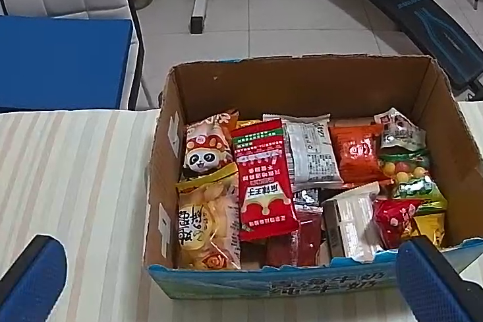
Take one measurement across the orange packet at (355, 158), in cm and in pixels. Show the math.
True size ≈ 6.8 cm
Edge pixels: (355, 125), (356, 184)
Size in pixels = sqrt((356 - 355)^2 + (184 - 125)^2) = 59 px
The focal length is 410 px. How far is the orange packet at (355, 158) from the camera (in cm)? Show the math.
Depth = focal length * true size / size in pixels = 410 * 6.8 / 59 = 47.3 cm
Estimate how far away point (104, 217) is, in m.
0.466
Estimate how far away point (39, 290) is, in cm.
9.1
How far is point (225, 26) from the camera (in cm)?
186.0
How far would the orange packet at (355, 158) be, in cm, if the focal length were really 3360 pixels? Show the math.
Depth = focal length * true size / size in pixels = 3360 * 6.8 / 59 = 387.3 cm
